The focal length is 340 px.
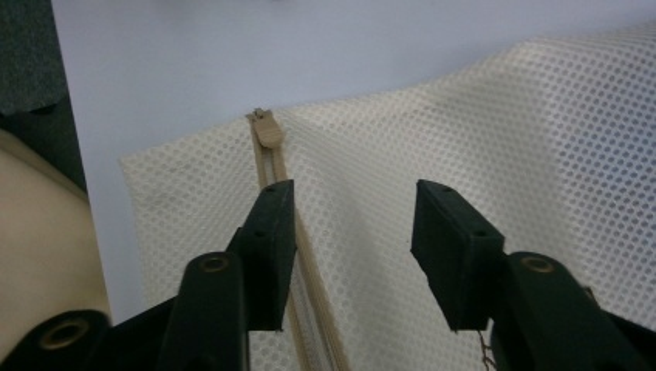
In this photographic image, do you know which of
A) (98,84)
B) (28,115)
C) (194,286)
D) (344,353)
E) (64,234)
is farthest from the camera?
(28,115)

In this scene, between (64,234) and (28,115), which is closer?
(64,234)

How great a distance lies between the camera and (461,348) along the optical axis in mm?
154

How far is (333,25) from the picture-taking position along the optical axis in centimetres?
19.1

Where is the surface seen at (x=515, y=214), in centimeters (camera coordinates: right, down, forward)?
(9.3, 1.4, 16.6)

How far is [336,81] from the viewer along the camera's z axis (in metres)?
0.185

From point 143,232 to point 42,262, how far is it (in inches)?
2.76

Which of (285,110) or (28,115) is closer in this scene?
(285,110)

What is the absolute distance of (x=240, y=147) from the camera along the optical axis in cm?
16.6

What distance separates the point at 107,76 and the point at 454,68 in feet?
0.617

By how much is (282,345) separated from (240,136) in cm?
9.8

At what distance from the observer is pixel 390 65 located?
18.9 cm

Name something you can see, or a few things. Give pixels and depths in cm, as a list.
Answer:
- zipper (271, 166): 16.3 cm

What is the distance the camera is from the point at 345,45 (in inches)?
7.46

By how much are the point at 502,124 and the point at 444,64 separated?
0.051m

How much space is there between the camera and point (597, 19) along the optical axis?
208 millimetres

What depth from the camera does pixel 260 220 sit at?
81 millimetres

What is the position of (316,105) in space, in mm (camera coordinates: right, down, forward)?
(-6, -42, 180)
